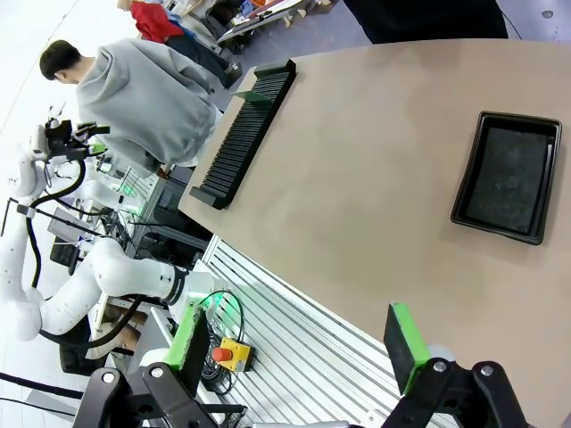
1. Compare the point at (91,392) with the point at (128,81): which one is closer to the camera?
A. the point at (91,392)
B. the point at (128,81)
A.
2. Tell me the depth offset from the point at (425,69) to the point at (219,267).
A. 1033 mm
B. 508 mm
B.
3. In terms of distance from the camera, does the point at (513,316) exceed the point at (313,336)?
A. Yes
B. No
B.
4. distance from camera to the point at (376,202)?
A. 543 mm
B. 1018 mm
A.
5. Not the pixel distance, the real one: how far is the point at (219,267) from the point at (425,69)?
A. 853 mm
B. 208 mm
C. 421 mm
A.
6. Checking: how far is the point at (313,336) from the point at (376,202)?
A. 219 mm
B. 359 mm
B.
